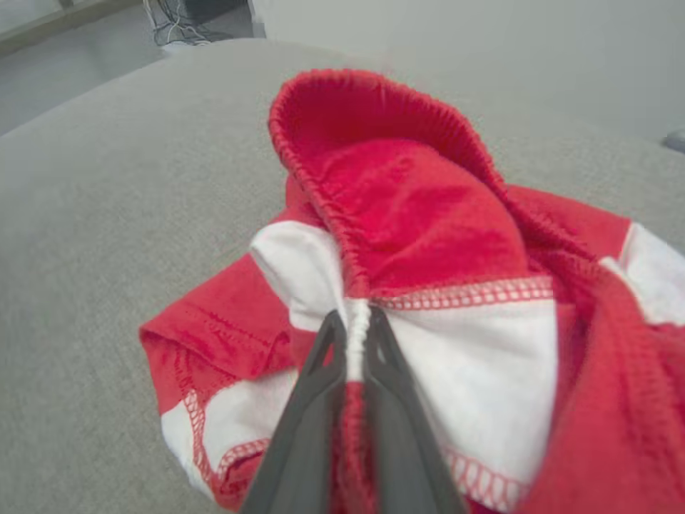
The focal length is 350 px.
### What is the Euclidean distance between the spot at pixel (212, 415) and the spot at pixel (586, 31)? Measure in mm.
Roughly 607 mm in a straight line.

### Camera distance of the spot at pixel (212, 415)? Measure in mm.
Looks like 116 mm.

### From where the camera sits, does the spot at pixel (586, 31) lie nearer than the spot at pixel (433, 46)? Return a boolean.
True

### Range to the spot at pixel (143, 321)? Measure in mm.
Looks like 155 mm.

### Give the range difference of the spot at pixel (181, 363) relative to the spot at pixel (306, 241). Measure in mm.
Around 33 mm, I think.

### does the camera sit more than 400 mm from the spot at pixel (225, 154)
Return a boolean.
False

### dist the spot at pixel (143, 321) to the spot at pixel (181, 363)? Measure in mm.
Roughly 38 mm.

